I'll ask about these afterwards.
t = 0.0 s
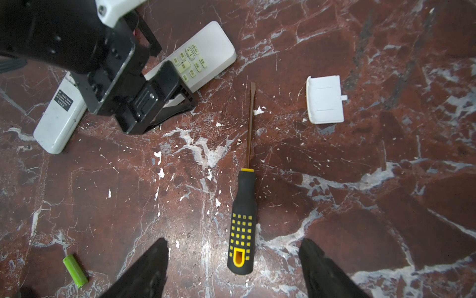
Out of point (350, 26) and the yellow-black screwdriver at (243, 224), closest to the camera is the yellow-black screwdriver at (243, 224).
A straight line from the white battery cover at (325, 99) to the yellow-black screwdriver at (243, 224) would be 149 mm long.
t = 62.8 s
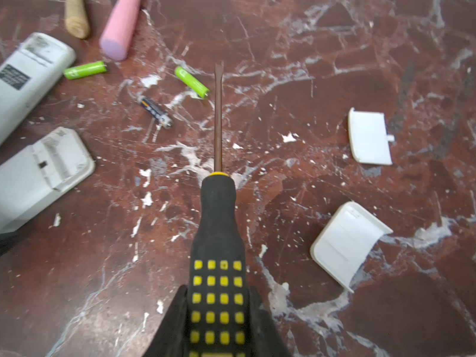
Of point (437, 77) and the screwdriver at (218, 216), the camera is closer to the screwdriver at (218, 216).
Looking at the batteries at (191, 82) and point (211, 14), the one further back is point (211, 14).
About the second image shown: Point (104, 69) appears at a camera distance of 207 mm.
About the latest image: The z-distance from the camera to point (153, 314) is 149 mm.
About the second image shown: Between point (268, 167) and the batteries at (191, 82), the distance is 114 mm.
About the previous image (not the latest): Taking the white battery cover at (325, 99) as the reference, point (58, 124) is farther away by 65 mm.
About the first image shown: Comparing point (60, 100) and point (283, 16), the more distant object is point (60, 100).
